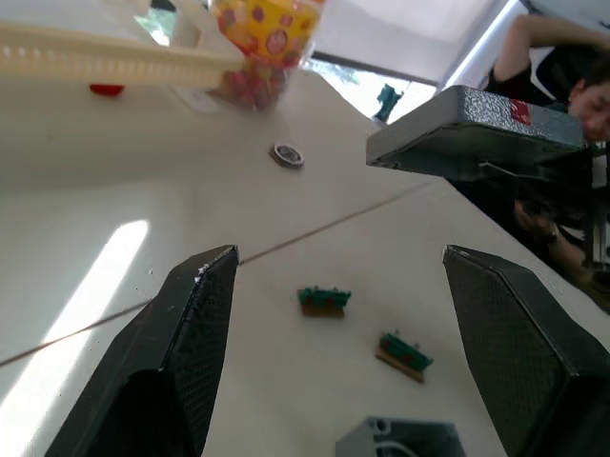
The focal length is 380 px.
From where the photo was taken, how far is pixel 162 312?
0.065 m

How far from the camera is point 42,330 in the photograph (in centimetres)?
22.7

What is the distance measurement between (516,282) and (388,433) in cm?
19.6

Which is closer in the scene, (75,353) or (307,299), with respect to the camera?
(75,353)

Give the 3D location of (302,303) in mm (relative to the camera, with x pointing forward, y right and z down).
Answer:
(338, -3, 68)

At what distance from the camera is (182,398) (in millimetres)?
60

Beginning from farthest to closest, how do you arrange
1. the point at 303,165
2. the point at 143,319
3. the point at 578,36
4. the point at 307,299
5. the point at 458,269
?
the point at 578,36
the point at 303,165
the point at 307,299
the point at 458,269
the point at 143,319

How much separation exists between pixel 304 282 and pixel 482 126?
0.825ft

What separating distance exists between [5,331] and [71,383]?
0.050m

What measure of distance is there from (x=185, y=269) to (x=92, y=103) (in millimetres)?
420

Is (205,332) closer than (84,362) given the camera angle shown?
Yes

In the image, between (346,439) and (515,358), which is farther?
(346,439)

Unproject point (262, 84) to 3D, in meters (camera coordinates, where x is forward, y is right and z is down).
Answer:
(0.529, -0.061, -0.202)

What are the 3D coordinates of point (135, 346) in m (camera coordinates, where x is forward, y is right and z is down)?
(0.060, -0.027, 0.019)

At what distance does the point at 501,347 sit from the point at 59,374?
23.8 cm

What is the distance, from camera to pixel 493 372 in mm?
74

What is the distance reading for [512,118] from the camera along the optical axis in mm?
138

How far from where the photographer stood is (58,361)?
219 millimetres

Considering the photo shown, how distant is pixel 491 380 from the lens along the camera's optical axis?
7.5 cm

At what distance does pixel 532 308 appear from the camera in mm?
66

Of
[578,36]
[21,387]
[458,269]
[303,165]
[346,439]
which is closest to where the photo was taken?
[458,269]

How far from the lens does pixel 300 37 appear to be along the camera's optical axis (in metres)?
0.496

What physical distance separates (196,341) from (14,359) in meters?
0.211
